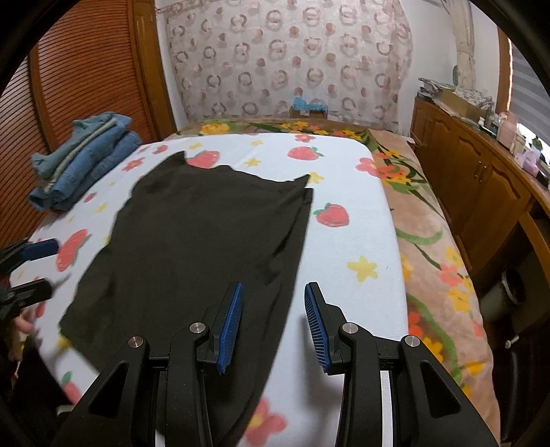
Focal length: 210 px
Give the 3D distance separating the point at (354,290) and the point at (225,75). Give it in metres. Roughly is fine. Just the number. 2.11
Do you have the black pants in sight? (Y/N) Y
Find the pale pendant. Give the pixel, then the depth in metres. not in frame
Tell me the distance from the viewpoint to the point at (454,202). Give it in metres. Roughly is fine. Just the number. 1.01
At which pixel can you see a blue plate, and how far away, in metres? blue plate not visible
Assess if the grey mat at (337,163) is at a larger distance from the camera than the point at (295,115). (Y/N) not visible
